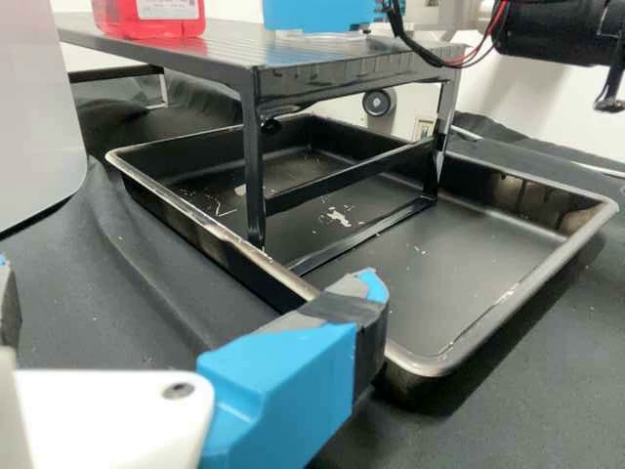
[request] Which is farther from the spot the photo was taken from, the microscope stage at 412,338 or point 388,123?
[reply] I don't see the microscope stage anywhere in the frame.
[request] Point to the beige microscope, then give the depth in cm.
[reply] I don't see any beige microscope in this image.
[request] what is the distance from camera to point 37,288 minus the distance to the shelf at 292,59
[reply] 4 centimetres
